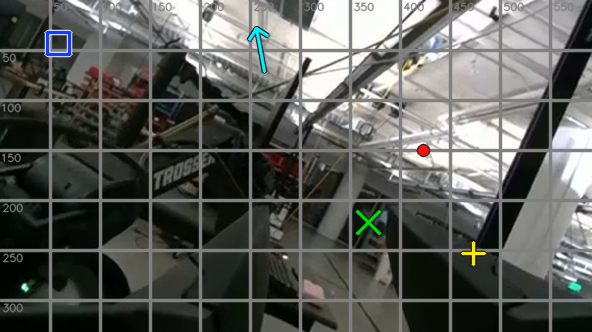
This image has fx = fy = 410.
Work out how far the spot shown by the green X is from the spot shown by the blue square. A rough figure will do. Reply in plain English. Measured in 3D, the distance from the spot shown by the green X to the spot shown by the blue square is 13 feet.
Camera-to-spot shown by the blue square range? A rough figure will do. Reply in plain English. Along the camera's viewing axis, the spot shown by the blue square is 14 feet out.
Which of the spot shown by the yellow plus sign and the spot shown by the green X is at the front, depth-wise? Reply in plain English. Depth-wise, of the spot shown by the yellow plus sign and the spot shown by the green X, the nearer is the spot shown by the yellow plus sign.
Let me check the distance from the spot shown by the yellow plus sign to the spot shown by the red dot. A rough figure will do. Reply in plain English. The straight-line distance between the spot shown by the yellow plus sign and the spot shown by the red dot is 16 feet.
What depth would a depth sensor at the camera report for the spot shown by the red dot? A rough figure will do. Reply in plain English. The spot shown by the red dot is at a depth of 15 feet.
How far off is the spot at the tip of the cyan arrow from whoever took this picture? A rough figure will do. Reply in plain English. The distance from the camera to the spot at the tip of the cyan arrow is 14 feet.
